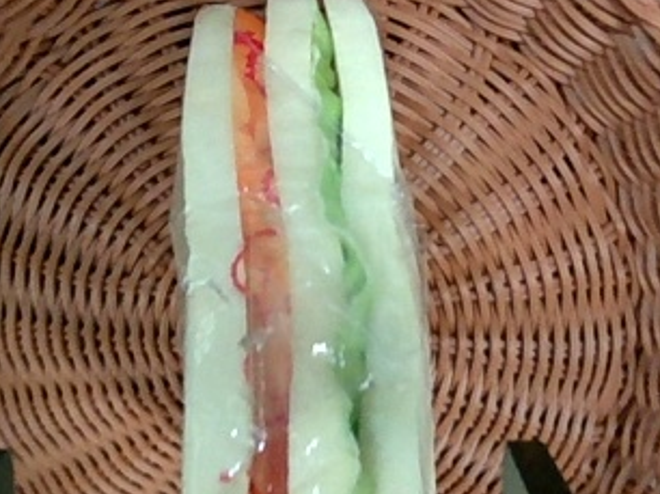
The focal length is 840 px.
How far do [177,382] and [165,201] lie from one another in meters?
0.057

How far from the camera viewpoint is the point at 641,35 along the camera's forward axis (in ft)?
0.642

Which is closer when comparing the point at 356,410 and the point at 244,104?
the point at 356,410

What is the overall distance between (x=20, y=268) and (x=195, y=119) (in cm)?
9.9

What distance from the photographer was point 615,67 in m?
0.210

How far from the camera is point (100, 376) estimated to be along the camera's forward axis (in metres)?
0.265

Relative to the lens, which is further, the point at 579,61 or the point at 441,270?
the point at 441,270

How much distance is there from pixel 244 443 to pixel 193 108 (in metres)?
0.079

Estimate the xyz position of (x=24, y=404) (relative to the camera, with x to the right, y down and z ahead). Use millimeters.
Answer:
(-94, 48, 270)

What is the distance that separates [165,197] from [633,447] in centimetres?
16.3

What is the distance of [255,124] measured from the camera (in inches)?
7.47

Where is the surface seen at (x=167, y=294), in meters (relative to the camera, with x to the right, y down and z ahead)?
(-0.049, 0.014, 0.260)

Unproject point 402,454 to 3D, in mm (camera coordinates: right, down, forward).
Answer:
(14, 39, 160)

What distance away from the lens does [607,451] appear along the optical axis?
263mm

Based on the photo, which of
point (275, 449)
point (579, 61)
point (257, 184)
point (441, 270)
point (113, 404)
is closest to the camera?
point (275, 449)

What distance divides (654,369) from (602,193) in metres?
0.056

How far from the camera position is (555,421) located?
0.853ft

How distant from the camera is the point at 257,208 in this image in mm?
179

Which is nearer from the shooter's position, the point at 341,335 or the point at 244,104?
the point at 341,335

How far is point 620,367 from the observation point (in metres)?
0.255

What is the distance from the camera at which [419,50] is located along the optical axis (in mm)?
235

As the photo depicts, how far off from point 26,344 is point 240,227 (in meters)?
0.120

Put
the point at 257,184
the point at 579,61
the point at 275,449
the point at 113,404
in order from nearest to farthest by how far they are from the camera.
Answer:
the point at 275,449 < the point at 257,184 < the point at 579,61 < the point at 113,404
